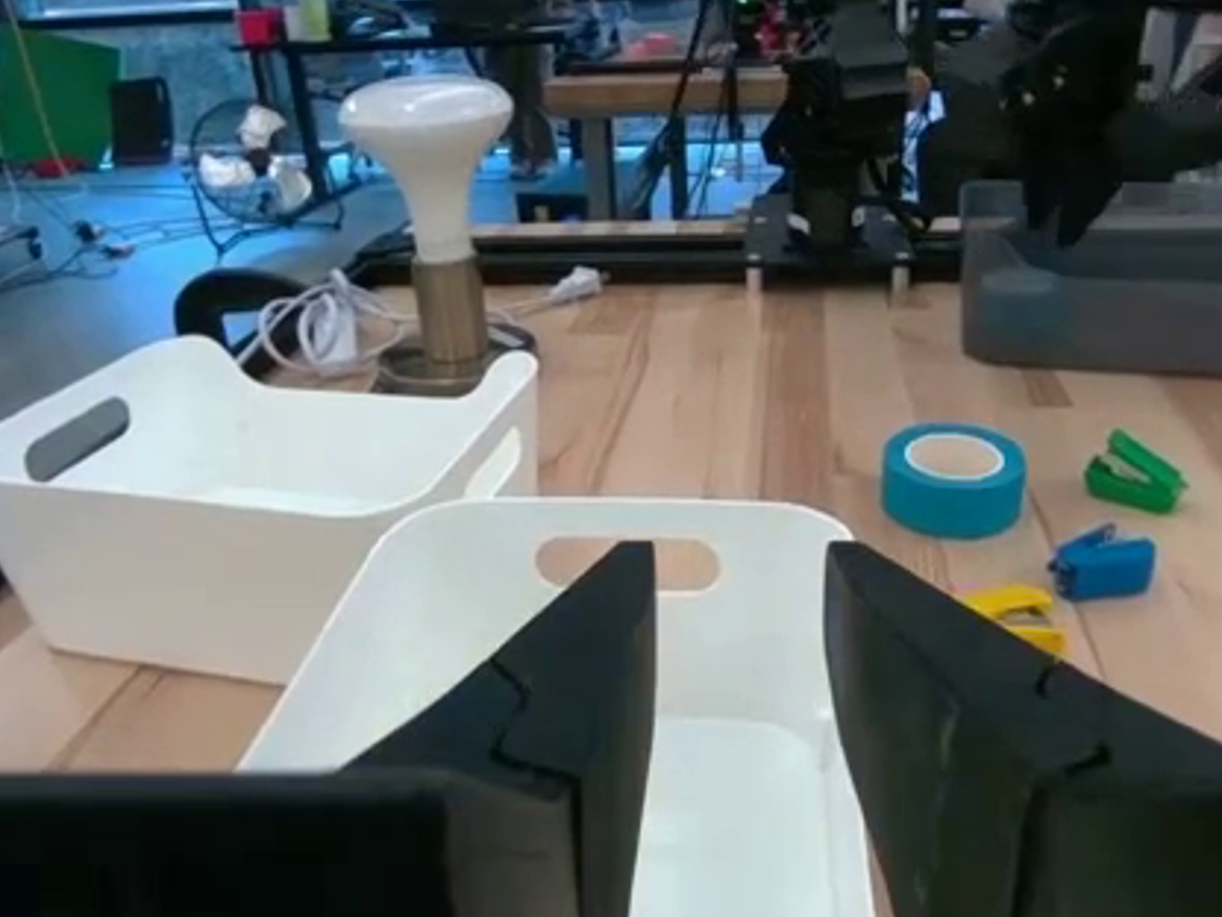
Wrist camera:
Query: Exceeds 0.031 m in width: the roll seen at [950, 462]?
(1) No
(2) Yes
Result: 2
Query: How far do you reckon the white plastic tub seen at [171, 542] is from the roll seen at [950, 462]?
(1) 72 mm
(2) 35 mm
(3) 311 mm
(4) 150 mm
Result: 3
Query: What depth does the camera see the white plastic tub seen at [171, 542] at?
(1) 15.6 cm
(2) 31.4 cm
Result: 2
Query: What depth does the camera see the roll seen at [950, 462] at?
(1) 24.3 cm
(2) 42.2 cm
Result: 2
